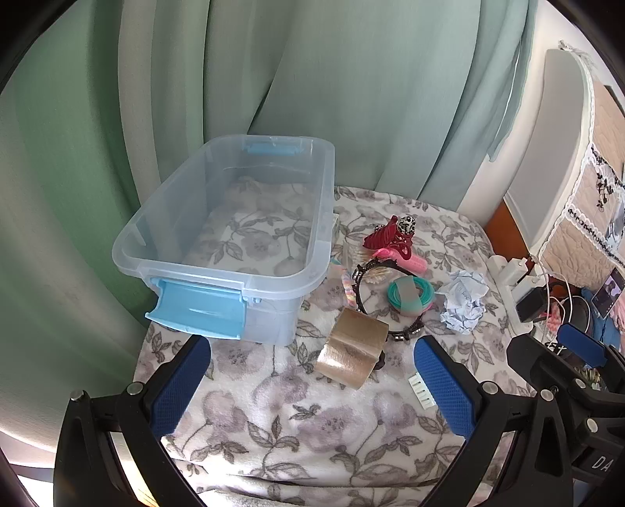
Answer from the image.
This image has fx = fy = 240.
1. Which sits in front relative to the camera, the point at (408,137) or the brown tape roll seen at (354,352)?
brown tape roll seen at (354,352)
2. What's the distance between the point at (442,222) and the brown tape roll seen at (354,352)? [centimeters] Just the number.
43
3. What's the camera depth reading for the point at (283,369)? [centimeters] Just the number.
28
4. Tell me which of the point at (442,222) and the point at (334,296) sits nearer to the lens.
point at (334,296)
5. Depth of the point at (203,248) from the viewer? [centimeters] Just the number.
39
